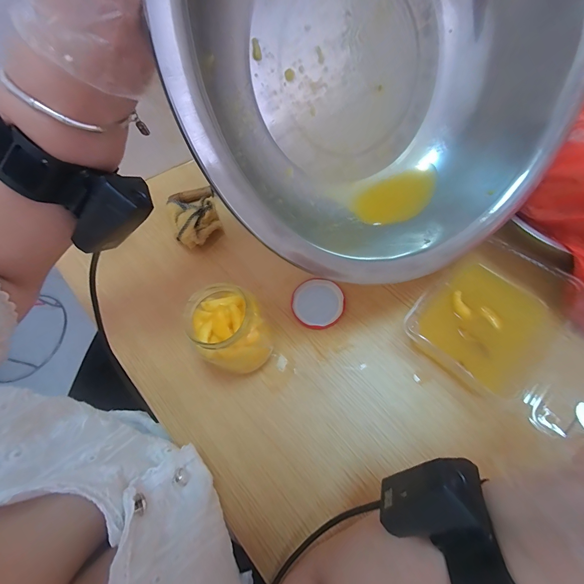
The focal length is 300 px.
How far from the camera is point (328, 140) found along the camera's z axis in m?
0.34

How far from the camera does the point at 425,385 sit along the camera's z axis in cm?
34.9

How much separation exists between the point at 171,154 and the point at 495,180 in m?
0.50

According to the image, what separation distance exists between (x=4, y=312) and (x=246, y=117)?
10.62 inches

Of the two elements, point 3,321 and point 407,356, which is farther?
point 407,356

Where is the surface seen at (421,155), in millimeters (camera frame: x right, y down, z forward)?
(159, -168, 369)

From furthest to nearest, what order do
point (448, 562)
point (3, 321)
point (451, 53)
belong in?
point (451, 53) > point (3, 321) > point (448, 562)

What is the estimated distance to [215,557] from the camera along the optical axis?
0.23 meters

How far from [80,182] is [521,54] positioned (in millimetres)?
424

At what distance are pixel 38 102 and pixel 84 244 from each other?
9.6cm

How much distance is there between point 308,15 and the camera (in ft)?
0.93

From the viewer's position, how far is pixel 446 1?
1.037 ft

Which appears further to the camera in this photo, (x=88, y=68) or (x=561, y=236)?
(x=561, y=236)

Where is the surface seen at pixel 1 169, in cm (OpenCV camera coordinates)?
(-18.5, -7.8, 19.1)

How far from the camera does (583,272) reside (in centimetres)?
32.5

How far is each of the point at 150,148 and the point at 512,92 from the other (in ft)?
1.67

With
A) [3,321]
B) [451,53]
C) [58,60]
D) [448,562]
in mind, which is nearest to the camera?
[58,60]

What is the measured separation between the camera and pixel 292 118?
318mm

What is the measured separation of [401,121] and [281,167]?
0.519 ft

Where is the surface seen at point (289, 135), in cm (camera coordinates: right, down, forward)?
(-0.3, -16.9, 32.4)

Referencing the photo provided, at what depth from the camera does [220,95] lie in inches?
10.13

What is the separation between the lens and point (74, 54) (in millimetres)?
153

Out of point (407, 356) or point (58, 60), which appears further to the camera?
point (407, 356)
